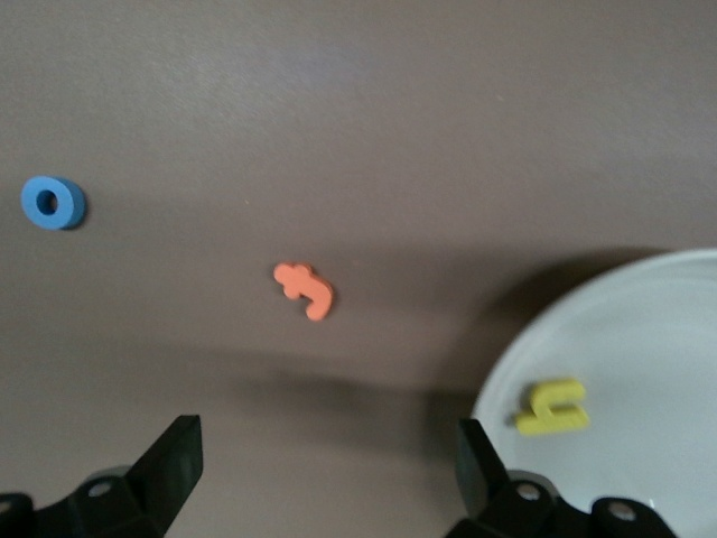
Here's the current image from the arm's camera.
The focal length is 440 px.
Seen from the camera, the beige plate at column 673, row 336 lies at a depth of 20.3 cm.
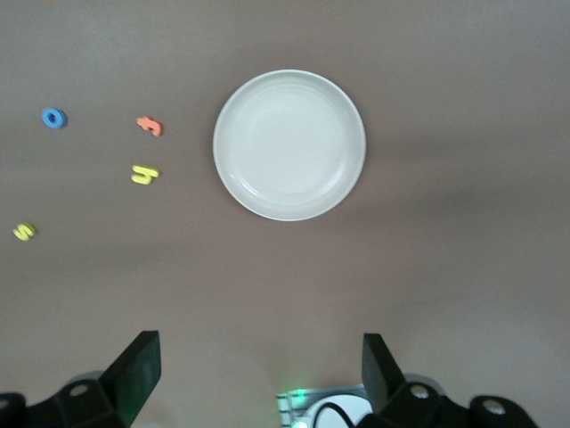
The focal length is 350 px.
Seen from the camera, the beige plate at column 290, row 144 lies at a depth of 47.1 cm.
